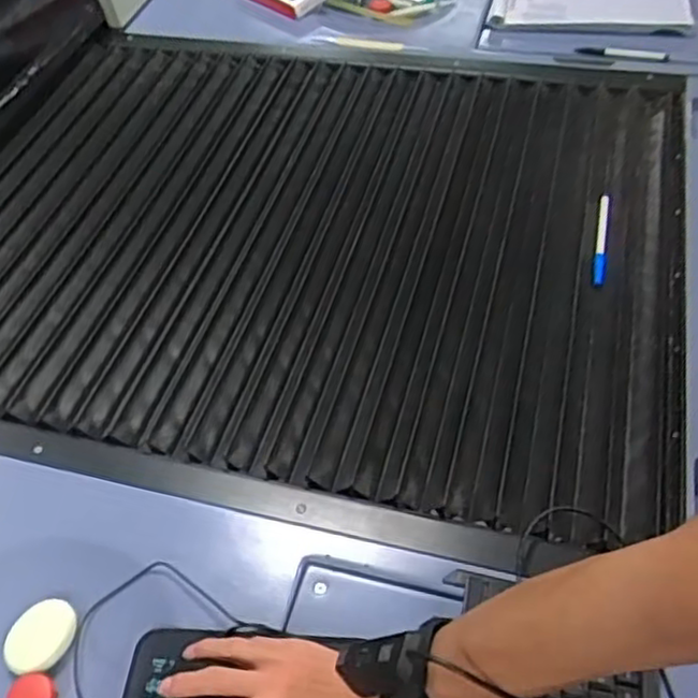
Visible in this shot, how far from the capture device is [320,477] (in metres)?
0.69

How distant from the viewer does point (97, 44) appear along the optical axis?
3.902ft

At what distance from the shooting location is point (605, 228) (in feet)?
2.93

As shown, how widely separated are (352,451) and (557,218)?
423 mm

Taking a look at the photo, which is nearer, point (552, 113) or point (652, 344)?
point (652, 344)

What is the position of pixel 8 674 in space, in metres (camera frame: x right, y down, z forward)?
(-0.285, 0.273, 0.616)

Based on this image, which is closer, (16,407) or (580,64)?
(16,407)

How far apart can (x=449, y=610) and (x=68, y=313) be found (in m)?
0.55

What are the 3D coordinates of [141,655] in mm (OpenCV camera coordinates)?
(-170, 251, 603)

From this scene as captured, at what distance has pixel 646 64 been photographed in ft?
3.52

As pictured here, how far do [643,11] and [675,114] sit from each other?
1.056 ft

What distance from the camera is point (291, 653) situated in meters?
0.55

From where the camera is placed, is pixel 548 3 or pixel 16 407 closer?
pixel 16 407

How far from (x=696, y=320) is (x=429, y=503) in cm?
67.3

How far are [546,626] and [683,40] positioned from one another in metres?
1.02

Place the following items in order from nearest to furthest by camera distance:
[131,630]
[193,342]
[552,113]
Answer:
[131,630]
[193,342]
[552,113]

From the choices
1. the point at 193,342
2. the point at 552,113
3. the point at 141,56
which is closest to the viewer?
the point at 193,342

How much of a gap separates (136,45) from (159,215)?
408 millimetres

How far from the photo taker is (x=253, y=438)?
734 mm

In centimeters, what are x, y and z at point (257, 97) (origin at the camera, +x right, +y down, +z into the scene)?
(-14.2, -38.9, 113.8)

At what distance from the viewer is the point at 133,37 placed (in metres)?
1.22

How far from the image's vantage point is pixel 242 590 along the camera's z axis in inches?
24.81

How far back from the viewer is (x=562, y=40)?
1.13 m
